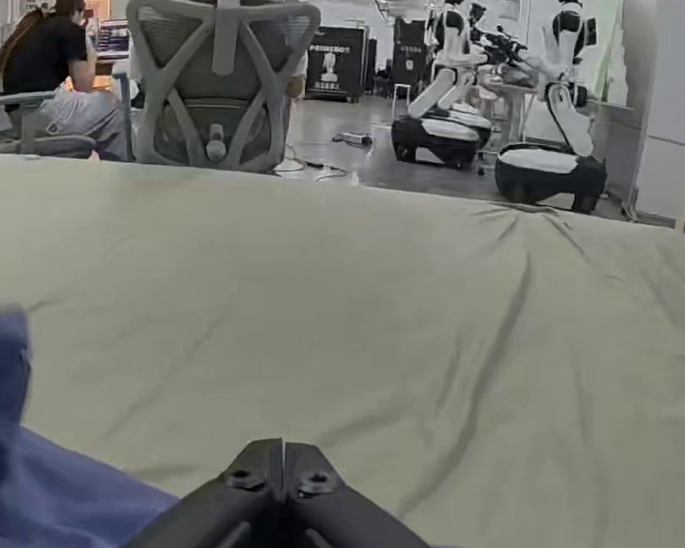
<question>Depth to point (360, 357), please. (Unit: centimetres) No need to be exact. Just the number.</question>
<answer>47</answer>
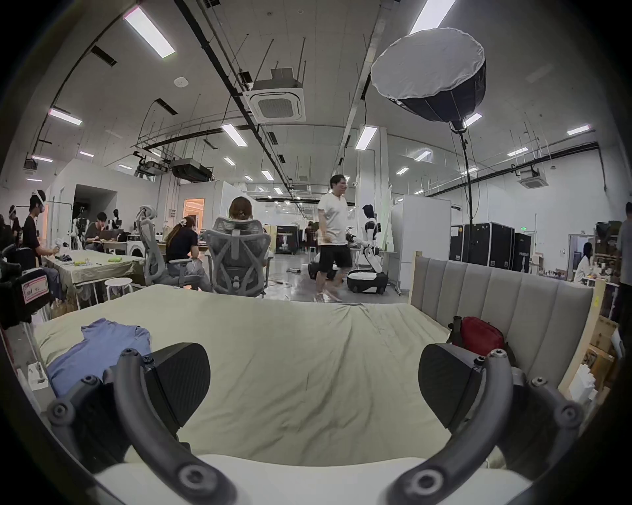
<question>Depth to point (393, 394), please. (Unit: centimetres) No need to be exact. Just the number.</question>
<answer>41</answer>
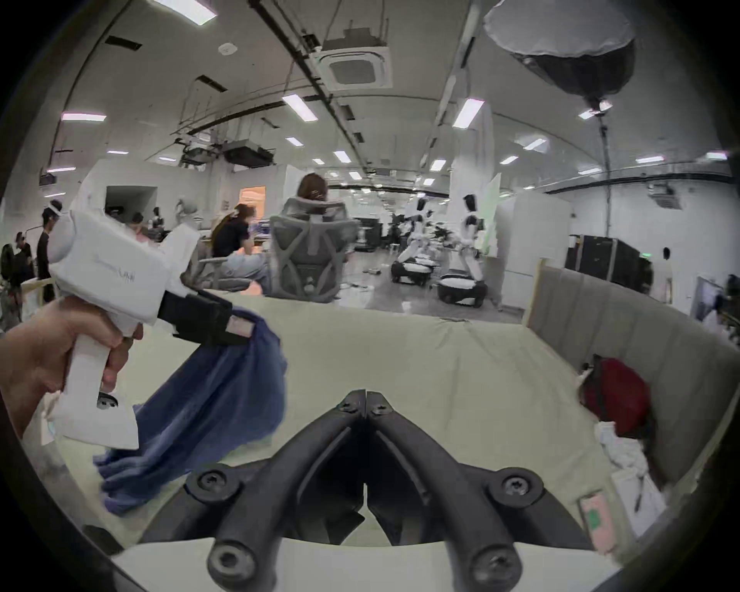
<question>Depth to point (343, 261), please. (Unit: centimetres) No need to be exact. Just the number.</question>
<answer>139</answer>
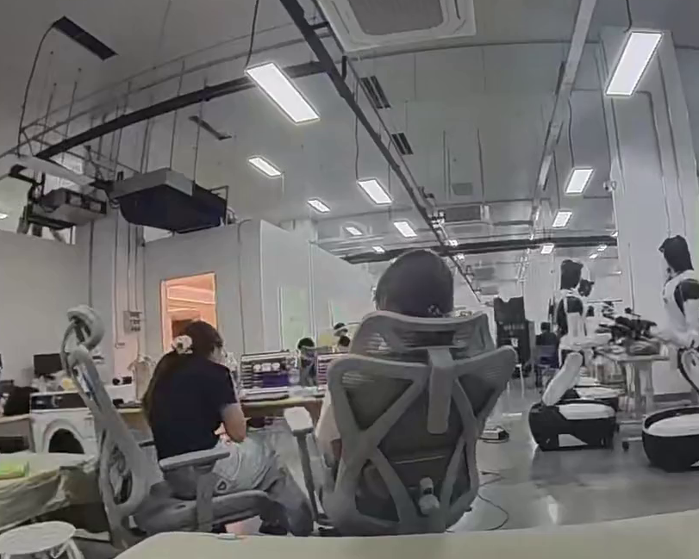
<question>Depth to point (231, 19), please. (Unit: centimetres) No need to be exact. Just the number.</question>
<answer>562</answer>
